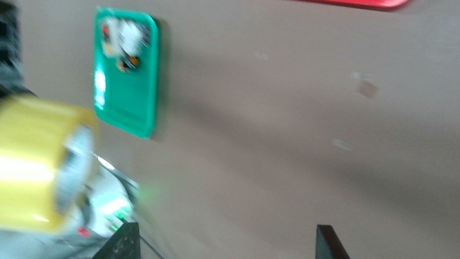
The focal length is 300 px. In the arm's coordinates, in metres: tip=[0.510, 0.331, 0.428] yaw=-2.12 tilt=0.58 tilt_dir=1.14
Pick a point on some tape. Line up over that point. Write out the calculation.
Tape: pixel (47, 136)
Spot straight below the gripper: (378, 117)
Offset right in the image ~ -0.188 m
Offset up in the image ~ 0.031 m (measured in the arm's xy plane; from this camera angle, the point appears below the landing spot)
Image right, in the arm's axes = (cos(yaw), sin(yaw)) = (cos(-2.12), sin(-2.12)) = (-0.522, -0.853)
Image up, in the arm's axes = (-sin(yaw), cos(yaw)) = (0.853, -0.522)
Move = offset right * image right + offset up * image up = -0.188 * (-0.522, -0.853) + 0.031 * (0.853, -0.522) = (0.125, 0.144) m
New position = tip + move = (0.510, 0.331) + (0.125, 0.144) = (0.635, 0.475) m
Length of the move = sqrt(0.125**2 + 0.144**2) = 0.191 m
Already lined up (within 0.02 m)? 0.191 >= 0.02, so no
